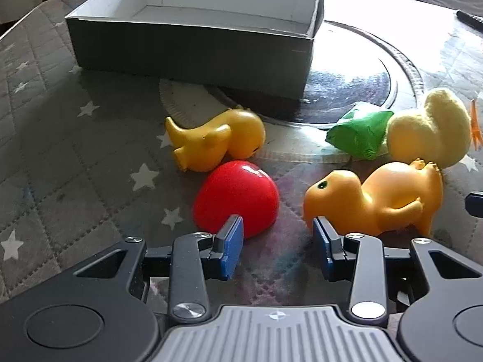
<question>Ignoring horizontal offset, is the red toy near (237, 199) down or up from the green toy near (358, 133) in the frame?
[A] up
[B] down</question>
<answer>B</answer>
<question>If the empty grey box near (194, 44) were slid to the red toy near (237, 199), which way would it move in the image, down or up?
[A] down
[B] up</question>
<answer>A</answer>
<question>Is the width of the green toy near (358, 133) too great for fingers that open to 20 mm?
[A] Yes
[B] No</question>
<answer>A</answer>
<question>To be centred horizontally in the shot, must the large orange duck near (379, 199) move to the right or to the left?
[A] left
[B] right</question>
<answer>A</answer>
